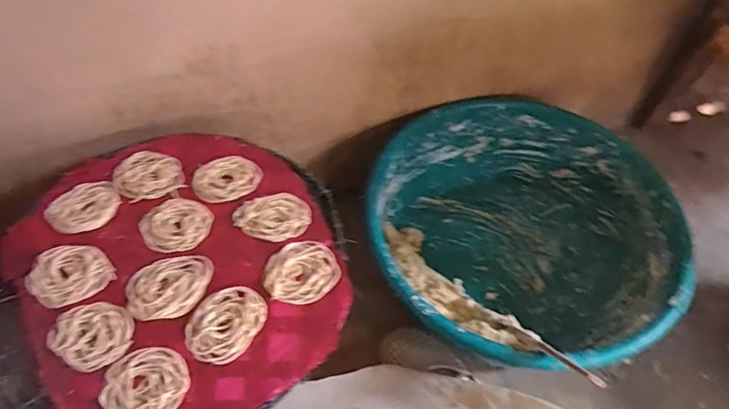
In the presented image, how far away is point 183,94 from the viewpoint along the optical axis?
674 mm

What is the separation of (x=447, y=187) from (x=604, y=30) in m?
0.360

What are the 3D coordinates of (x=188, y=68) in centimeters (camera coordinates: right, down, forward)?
(-22.4, -17.3, 64.7)

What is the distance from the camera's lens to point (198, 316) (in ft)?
1.650

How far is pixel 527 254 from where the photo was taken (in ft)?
2.925

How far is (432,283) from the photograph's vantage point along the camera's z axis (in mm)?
750

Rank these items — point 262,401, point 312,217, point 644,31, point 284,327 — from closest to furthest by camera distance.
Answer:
point 262,401 → point 284,327 → point 312,217 → point 644,31

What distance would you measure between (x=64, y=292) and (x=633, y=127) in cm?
105.2

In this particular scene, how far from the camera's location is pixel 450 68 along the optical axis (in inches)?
31.04

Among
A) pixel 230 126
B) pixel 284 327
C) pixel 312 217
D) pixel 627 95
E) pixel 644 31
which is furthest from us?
pixel 627 95

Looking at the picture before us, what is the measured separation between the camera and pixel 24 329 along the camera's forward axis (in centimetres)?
49.0

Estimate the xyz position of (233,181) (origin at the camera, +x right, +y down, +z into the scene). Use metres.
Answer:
(-0.157, -0.028, 0.610)

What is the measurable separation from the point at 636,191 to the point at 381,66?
1.451 ft

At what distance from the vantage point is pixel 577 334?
762 mm

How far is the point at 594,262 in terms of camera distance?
0.838 meters

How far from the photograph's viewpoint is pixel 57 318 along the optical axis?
498 mm

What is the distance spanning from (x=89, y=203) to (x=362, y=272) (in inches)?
16.39

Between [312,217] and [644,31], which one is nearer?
[312,217]

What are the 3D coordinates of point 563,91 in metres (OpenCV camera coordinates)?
(0.356, -0.203, 0.910)

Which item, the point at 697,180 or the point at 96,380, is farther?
the point at 697,180

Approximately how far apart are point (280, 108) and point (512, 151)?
429 mm

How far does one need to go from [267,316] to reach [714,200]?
90.4 centimetres

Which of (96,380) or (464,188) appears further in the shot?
(464,188)
